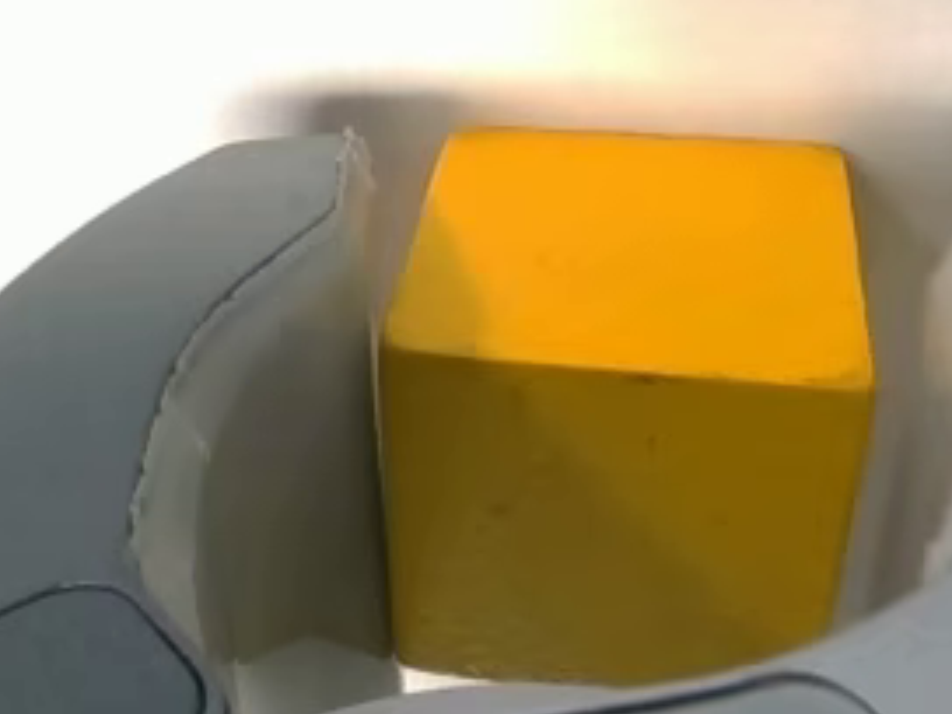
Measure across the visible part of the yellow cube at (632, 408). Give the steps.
Actual size ≈ 3.9 cm
Endpoints: (381, 396), (870, 421)
Size in pixels = √((870 - 381)² + (421 - 396)²) = 490 px
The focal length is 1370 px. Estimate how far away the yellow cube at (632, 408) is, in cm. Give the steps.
Distance = focal length × actual size / size in pixels = 1370 × 3.9 / 490 = 10.9 cm
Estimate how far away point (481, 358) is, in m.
0.111
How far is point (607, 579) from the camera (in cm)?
11.9
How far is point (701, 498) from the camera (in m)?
0.113
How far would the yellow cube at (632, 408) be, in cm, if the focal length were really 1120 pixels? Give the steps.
Distance = focal length × actual size / size in pixels = 1120 × 3.9 / 490 = 8.9 cm
